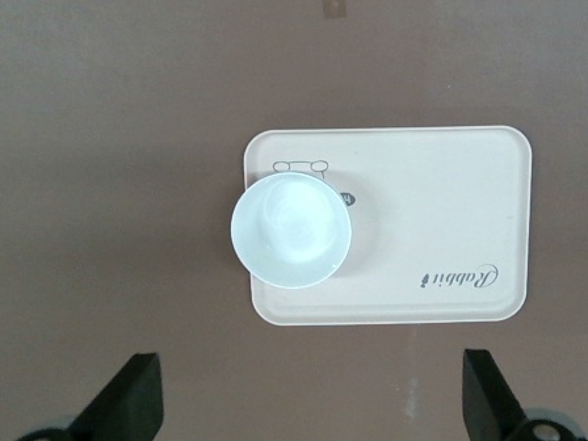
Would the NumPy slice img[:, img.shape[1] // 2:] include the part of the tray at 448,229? Yes.
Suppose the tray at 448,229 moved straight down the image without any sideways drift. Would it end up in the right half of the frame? Yes.
